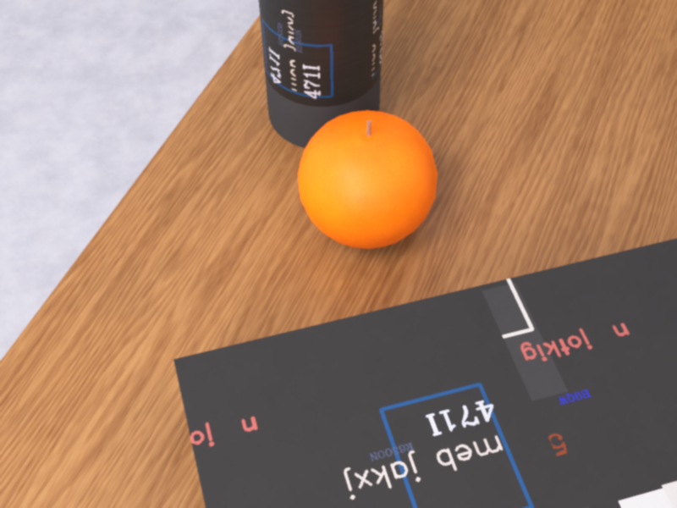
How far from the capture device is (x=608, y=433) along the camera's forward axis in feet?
1.582

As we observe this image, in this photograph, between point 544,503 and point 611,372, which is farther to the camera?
point 611,372

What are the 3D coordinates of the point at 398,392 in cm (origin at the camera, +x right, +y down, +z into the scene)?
(2.9, 6.8, 49.6)

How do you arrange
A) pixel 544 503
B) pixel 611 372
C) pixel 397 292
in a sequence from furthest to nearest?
pixel 397 292 → pixel 611 372 → pixel 544 503

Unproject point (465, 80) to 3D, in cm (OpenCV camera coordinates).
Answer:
(8.9, -12.1, 70.8)

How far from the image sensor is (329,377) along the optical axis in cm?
50.2

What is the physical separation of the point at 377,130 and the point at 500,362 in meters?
0.153

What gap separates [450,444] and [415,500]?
0.033 m

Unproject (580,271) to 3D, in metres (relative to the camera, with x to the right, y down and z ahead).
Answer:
(0.129, 0.009, 0.540)

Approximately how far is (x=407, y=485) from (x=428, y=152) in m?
0.205

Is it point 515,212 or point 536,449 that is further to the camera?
point 515,212

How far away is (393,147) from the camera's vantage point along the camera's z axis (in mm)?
569

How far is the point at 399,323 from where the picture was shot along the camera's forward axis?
521 millimetres

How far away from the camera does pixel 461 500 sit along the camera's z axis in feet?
1.515

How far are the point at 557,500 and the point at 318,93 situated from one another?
0.292 m

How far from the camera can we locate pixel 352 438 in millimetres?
481

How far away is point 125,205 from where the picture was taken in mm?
641

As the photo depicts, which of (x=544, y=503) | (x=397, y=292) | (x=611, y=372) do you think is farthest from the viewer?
(x=397, y=292)

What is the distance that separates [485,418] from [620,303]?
0.333 feet

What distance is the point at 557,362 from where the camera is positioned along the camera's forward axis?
506mm

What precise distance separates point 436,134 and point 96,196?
1306mm

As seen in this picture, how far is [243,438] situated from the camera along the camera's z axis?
1.581 feet
